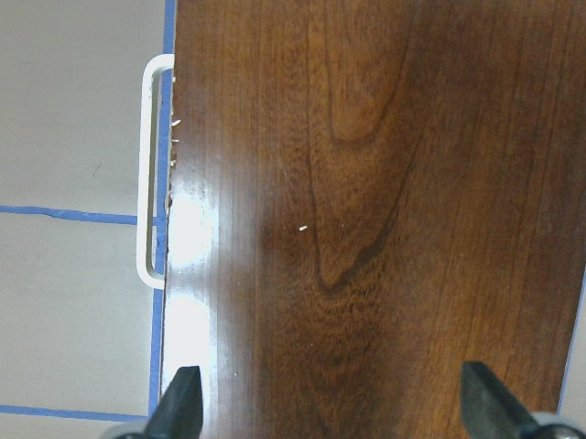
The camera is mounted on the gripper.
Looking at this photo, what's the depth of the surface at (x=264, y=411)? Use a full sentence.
From the lens, the surface at (x=264, y=411) is about 27.3 centimetres away.
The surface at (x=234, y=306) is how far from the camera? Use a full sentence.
The depth of the surface at (x=234, y=306) is 26.2 centimetres.
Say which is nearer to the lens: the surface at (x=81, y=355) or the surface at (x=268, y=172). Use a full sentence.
Of the surface at (x=81, y=355) and the surface at (x=268, y=172), nearest the camera position is the surface at (x=268, y=172).
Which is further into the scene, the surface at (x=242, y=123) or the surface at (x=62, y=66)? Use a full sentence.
From the camera's viewpoint, the farther of the surface at (x=242, y=123) and the surface at (x=62, y=66) is the surface at (x=62, y=66).
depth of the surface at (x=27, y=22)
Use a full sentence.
The camera is separated from the surface at (x=27, y=22) by 43.1 centimetres.
